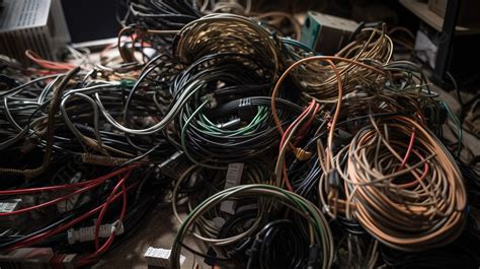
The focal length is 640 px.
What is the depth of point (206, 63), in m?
1.464
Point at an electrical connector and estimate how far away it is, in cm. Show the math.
Position in the image: (91, 232)
Endpoints: (68, 238), (123, 226)
Size in the image = √((123 − 68)² + (238 − 226)²) = 56 px
True size ≈ 11.6 cm
Distance from the camera = focal length × true size ÷ size in the image = 640 × 11.6 ÷ 56 = 132.6 cm
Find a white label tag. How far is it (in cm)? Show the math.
Position in the image: (232, 183)
Endpoints: (227, 212), (236, 162)
Size in the image = √((236 − 227)² + (212 − 162)²) = 51 px
True size ≈ 10.7 cm
Distance from the camera = focal length × true size ÷ size in the image = 640 × 10.7 ÷ 51 = 134.3 cm
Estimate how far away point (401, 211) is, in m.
1.115
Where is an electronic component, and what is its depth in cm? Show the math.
Position in the image: (326, 31)
Endpoints: (302, 32), (354, 29)
Size in the image = √((354 − 302)² + (32 − 29)²) = 52 px
True size ≈ 14.5 cm
Distance from the camera = focal length × true size ÷ size in the image = 640 × 14.5 ÷ 52 = 178.5 cm
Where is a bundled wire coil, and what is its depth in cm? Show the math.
Position in the image: (404, 185)
Endpoints: (367, 127), (443, 245)
Size in the image = √((443 − 367)² + (245 − 127)²) = 140 px
True size ≈ 25.3 cm
Distance from the camera = focal length × true size ÷ size in the image = 640 × 25.3 ÷ 140 = 115.7 cm
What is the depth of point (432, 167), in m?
1.192
